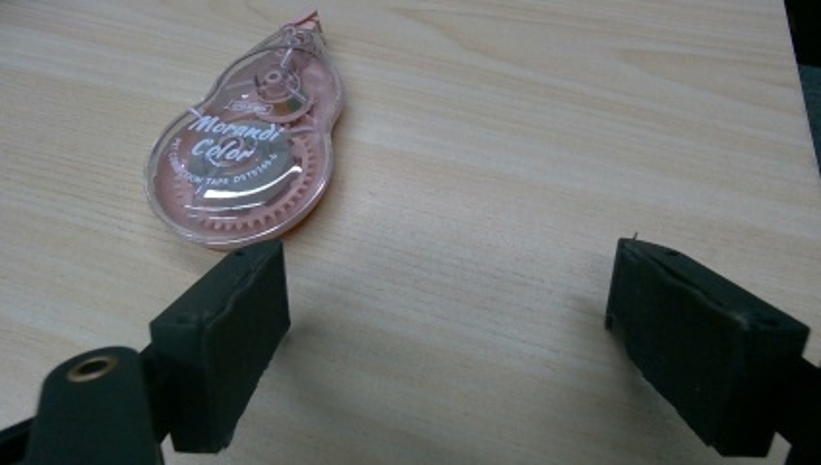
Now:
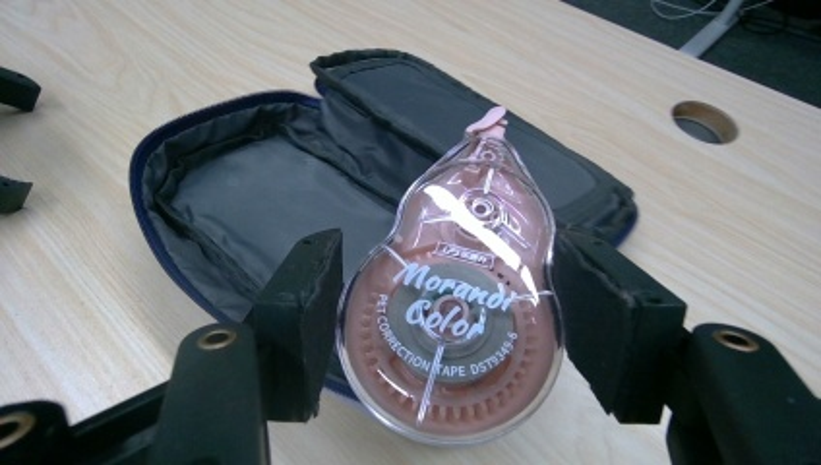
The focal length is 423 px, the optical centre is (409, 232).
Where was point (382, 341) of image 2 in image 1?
moved
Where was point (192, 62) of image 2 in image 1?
out of view
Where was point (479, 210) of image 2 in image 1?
moved
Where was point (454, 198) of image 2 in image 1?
moved
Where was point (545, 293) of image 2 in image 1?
moved
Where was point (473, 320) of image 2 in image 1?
moved
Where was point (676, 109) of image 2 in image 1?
out of view
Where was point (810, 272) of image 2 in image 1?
out of view
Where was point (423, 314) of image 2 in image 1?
moved
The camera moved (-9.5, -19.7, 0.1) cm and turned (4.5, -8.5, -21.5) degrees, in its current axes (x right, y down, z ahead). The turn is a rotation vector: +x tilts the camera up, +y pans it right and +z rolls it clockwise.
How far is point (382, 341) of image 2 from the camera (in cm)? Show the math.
Same point in image 1: it moved, so can't triangulate
Depth ≈ 8.1 cm
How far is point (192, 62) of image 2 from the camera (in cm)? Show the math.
Same point in image 1: out of view, so can't triangulate
Depth ≈ 33.6 cm
